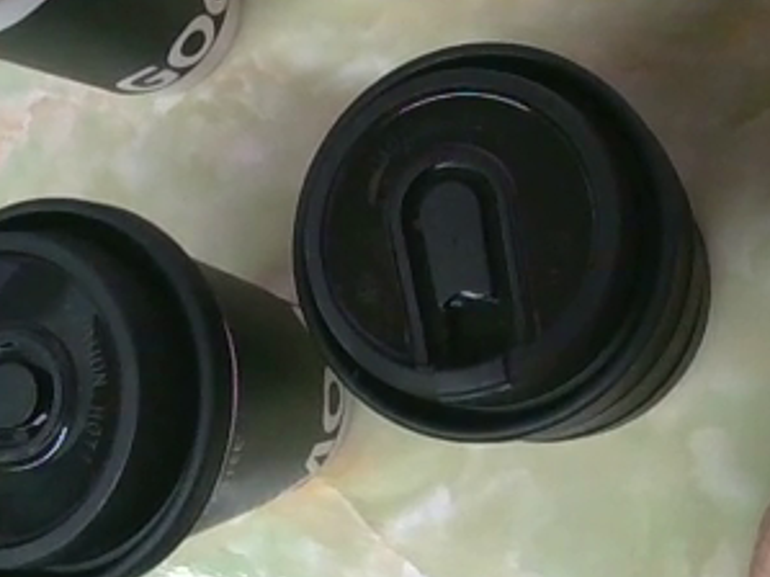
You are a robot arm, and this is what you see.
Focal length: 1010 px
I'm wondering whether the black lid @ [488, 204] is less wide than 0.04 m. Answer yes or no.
No.
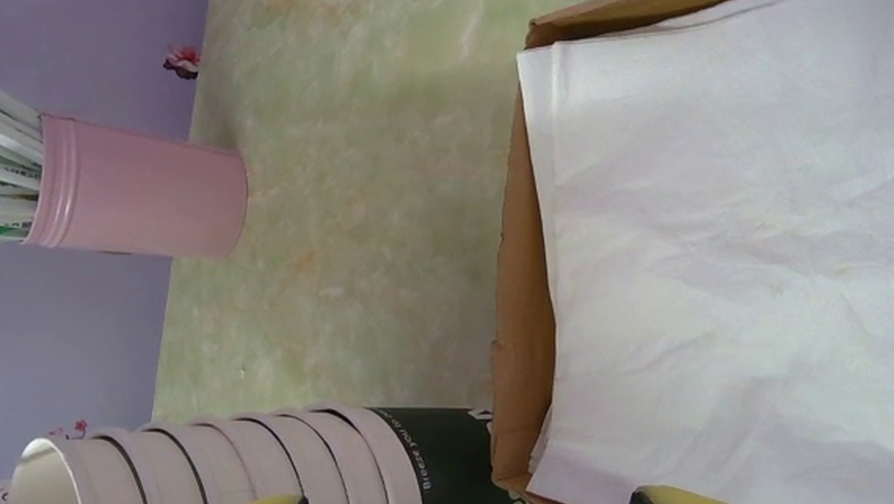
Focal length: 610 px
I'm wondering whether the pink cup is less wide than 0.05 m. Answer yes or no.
No.
